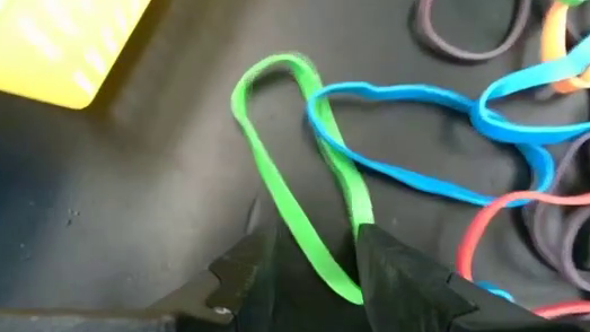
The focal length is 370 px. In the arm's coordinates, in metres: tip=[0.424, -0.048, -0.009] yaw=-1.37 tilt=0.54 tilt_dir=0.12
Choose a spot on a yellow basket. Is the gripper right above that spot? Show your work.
Yellow basket: at (18, 33)
Spot straight below the gripper: (307, 243)
Error right in the image ≈ -0.059 m
Error up in the image ≈ 0.039 m
Image right, in the arm's axes = (cos(yaw), sin(yaw)) = (cos(-1.37), sin(-1.37)) = (0.199, -0.980)
Image up, in the arm's axes = (-sin(yaw), cos(yaw)) = (0.980, 0.199)
Move = error right · image right + error up · image up = -0.059 · (0.199, -0.980) + 0.039 · (0.980, 0.199) = (0.026, 0.066) m
Target = tip + move = (0.424, -0.048) + (0.026, 0.066) = (0.450, 0.018) m
Length of the move = √(0.026² + 0.066²) = 0.071 m
Lined up (within 0.02 m)? 0.071 ≥ 0.02, so no
